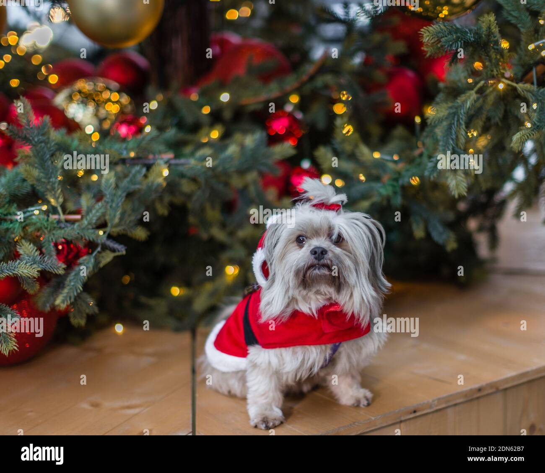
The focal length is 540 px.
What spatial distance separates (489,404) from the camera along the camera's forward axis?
5.81 feet

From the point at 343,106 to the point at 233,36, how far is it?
33.7 inches

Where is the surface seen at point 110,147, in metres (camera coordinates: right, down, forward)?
(-0.57, -0.31, 1.90)

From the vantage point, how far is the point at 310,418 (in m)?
1.62

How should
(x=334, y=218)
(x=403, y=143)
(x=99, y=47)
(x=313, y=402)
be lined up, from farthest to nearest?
(x=99, y=47) → (x=403, y=143) → (x=313, y=402) → (x=334, y=218)

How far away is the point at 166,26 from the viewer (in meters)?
2.61

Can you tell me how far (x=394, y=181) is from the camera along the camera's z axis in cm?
198

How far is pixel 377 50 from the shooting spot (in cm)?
227

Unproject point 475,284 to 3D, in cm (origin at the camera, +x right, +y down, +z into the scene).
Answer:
(106, 25, 281)

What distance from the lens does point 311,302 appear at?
147 cm

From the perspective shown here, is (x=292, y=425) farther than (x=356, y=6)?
No

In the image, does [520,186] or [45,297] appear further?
[520,186]

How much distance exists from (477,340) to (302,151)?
45.8 inches

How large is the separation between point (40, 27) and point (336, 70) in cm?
141

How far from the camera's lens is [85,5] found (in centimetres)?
168

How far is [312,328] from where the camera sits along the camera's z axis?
1.49m

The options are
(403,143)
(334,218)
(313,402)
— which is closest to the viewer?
(334,218)

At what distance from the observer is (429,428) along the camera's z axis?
1676 millimetres

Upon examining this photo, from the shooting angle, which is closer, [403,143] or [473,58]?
[473,58]

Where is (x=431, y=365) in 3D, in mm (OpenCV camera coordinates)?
(568, 463, 1934)

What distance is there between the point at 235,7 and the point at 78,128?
56.8 inches

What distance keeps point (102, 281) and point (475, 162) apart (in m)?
1.53

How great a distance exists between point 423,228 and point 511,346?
56 centimetres
